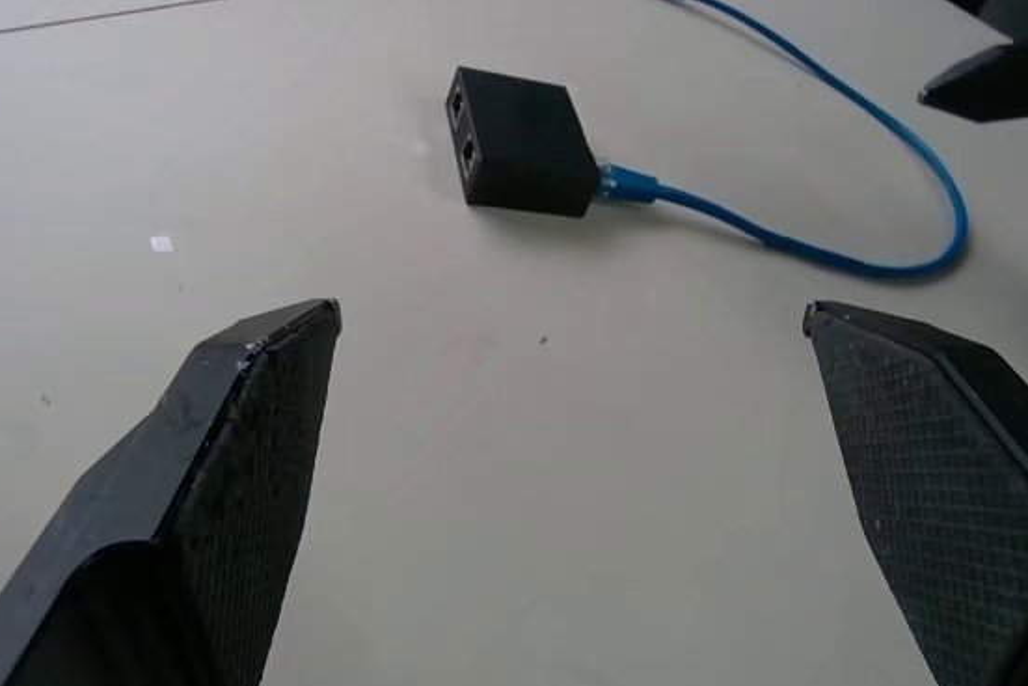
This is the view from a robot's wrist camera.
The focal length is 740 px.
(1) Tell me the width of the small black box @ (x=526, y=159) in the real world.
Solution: The span of the small black box @ (x=526, y=159) from edge to edge is 5.0 centimeters.
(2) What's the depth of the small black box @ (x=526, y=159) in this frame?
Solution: Looking through the camera, the small black box @ (x=526, y=159) is about 24.8 centimeters away.
